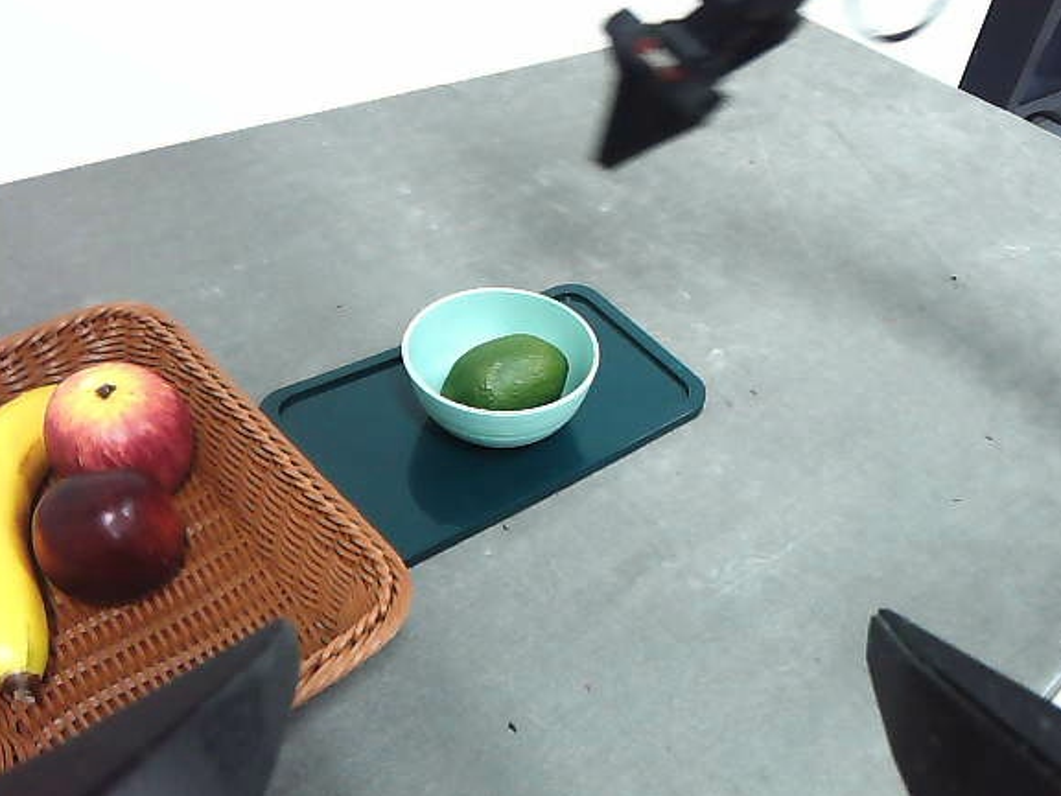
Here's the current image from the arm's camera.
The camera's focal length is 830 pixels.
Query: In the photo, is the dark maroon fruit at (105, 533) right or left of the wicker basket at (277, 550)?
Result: left
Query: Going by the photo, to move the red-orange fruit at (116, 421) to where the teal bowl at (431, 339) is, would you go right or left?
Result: right
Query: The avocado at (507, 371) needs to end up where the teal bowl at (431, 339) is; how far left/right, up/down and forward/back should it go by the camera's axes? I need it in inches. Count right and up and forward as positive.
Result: [-2.0, +0.9, +0.9]
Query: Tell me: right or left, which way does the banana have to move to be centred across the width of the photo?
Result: right
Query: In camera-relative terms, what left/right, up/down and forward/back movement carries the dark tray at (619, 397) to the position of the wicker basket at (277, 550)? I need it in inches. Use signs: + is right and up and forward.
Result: [-7.2, -3.4, -5.3]
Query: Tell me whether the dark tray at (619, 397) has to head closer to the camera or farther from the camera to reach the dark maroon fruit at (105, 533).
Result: closer
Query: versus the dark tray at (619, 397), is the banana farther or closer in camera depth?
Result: closer
